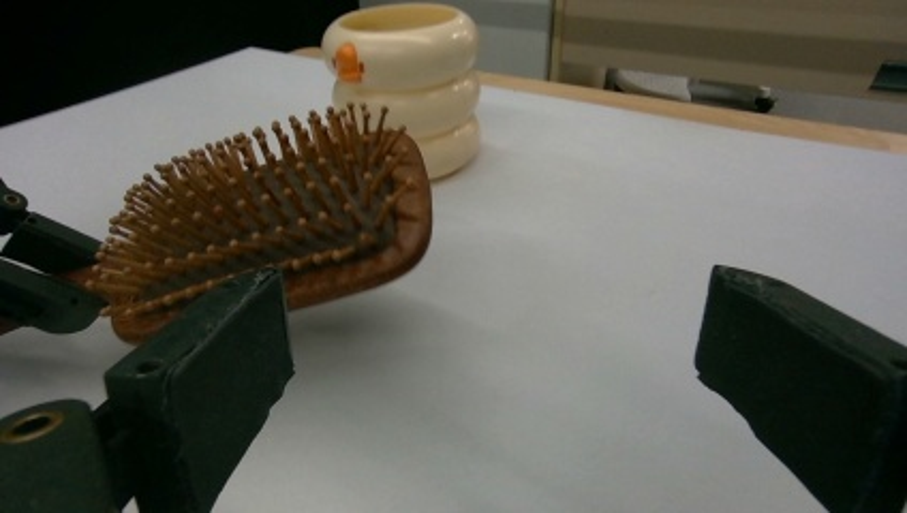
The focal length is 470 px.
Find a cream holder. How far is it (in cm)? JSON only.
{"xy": [401, 48], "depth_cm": 26.8}
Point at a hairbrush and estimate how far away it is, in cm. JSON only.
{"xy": [313, 208], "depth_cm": 17.3}
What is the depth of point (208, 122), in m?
0.438
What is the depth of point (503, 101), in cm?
43.9
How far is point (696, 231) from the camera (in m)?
0.270
